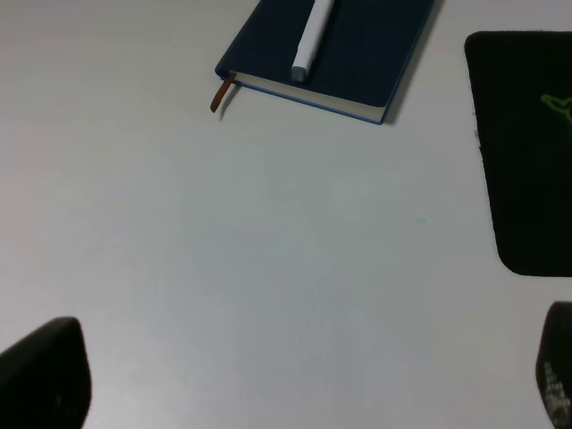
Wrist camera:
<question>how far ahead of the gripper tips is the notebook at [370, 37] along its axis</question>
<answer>406 millimetres</answer>
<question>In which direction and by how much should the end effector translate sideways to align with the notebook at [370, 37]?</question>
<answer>70 millimetres to the right</answer>
